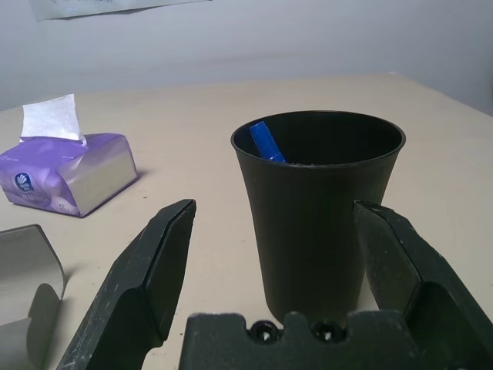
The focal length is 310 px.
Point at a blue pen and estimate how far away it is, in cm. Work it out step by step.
Pixel: (266, 142)
Edges: (257, 150), (274, 141)
Size in the image = √((274 − 257)² + (150 − 141)²) = 19 px
True size ≈ 1.1 cm
Distance from the camera = focal length × true size / size in the image = 310 × 1.1 / 19 = 17.9 cm
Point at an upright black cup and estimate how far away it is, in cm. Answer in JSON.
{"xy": [316, 223], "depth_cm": 13.4}
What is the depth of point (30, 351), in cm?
16.5
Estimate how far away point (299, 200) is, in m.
0.13
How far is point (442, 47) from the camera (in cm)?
125.2
